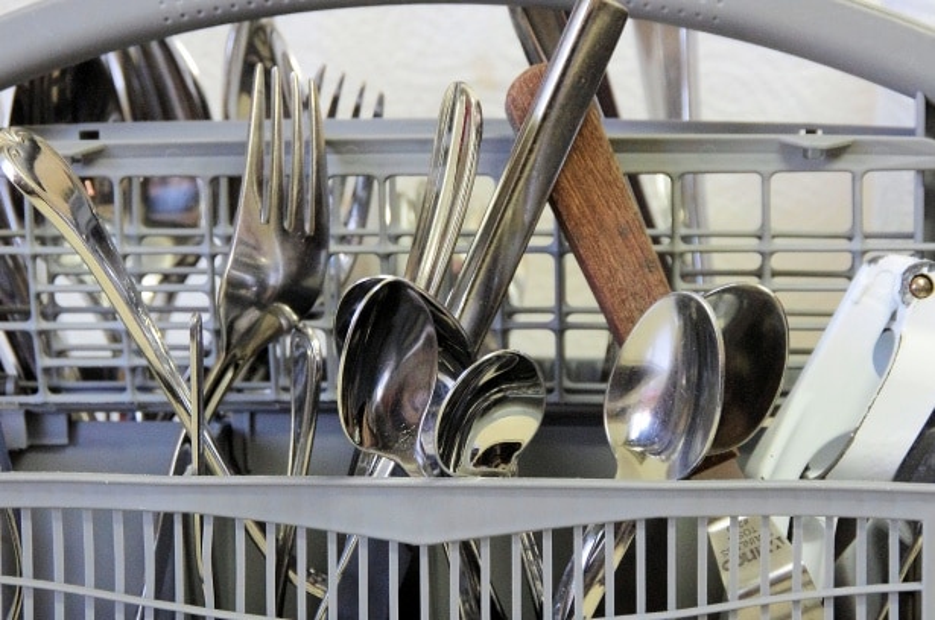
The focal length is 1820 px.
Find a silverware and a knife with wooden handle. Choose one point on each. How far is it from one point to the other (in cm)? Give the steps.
Silverware: pixel (272, 239), depth ≈ 48.4 cm
Knife with wooden handle: pixel (598, 216), depth ≈ 48.0 cm
Gap across the image ≈ 8.6 cm
Depth gap = 48.4 - 48.0 = 0.4 cm
Straight-line distance = sqrt(gap across the image^2 + depth gap^2) = sqrt(8.6^2 + 0.4^2) = 8.6 cm
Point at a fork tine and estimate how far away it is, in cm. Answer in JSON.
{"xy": [297, 166], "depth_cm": 48.5}
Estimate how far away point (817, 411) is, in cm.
47.6
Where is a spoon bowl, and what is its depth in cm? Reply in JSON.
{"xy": [388, 374], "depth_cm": 43.8}
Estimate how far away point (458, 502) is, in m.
0.411
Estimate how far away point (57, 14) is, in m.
0.512
